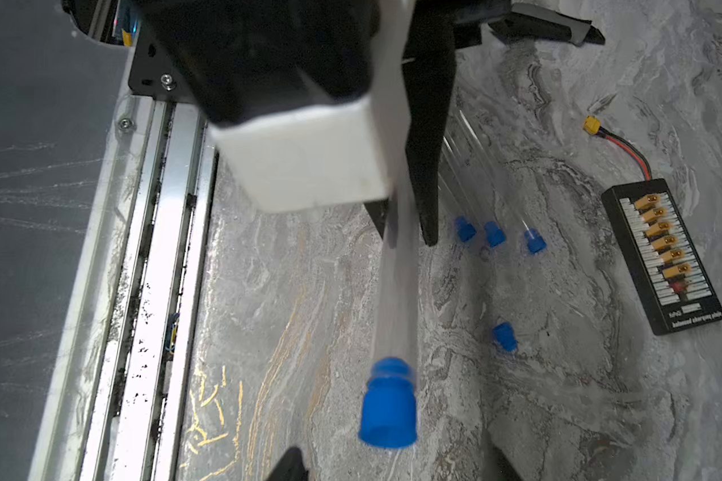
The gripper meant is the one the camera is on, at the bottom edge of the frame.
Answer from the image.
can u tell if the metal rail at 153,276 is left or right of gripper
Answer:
left
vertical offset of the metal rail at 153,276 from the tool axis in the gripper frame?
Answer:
down: 0.062 meters
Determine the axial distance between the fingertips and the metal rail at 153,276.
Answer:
0.202 meters
